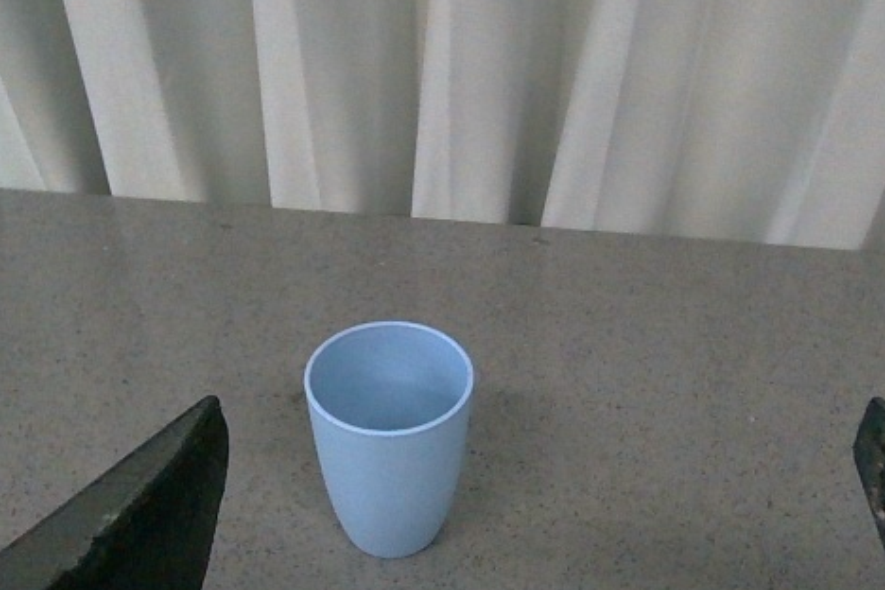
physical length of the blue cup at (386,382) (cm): 11.7
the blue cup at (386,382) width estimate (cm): 6.8
